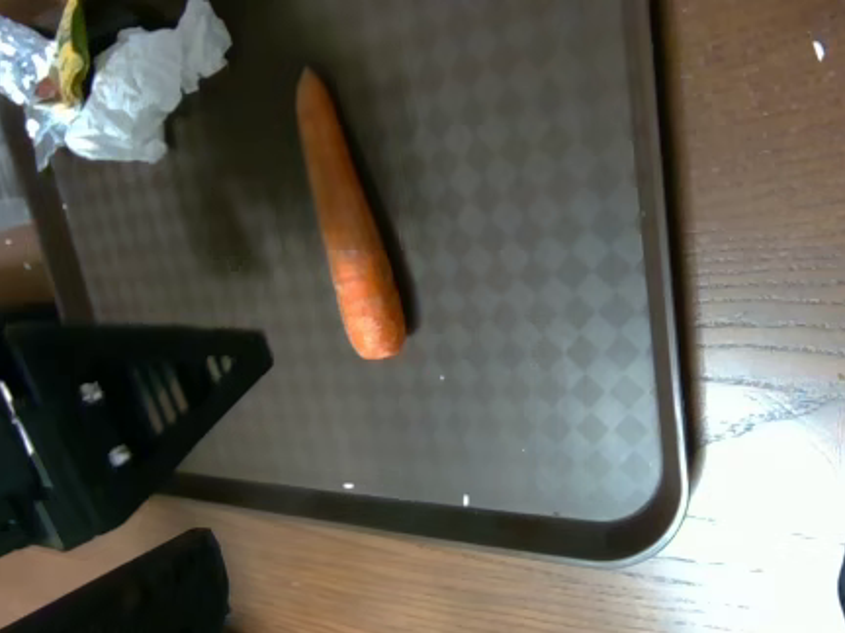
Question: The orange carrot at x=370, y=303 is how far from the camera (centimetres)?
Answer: 29.6 centimetres

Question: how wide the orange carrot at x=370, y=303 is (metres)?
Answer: 0.023 metres

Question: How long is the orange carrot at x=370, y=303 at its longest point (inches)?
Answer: 5.4 inches

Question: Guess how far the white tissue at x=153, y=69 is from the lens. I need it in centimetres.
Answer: 31.5 centimetres

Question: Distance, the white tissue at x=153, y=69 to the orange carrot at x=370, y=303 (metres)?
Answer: 0.166 metres

